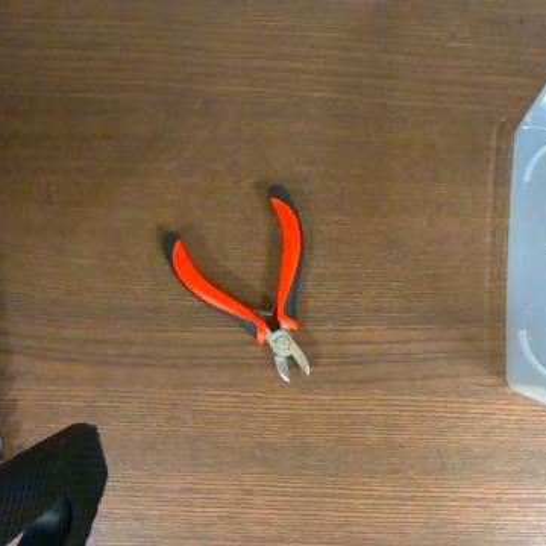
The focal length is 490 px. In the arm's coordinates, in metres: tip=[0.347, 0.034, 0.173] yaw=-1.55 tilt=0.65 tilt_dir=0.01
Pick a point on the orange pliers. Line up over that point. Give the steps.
Orange pliers: at (272, 326)
Where the gripper would land: (333, 397)
Offset right in the picture ≈ -0.035 m
Offset up in the picture ≈ 0.039 m
Picture right, in the arm's axes = (cos(yaw), sin(yaw)) = (cos(-1.55), sin(-1.55)) = (0.021, -1.000)
Picture up, in the arm's axes = (-sin(yaw), cos(yaw)) = (1.000, 0.021)
Move = offset right × picture right + offset up × picture up = -0.035 × (0.021, -1.000) + 0.039 × (1.000, 0.021) = (0.038, 0.036) m
Target = tip + move = (0.347, 0.034) + (0.038, 0.036) = (0.385, 0.070) m
Distance to move = √(0.038² + 0.036²) = 0.052 m
Lined up before moving (within 0.02 m)? 0.052 ≥ 0.02, so no
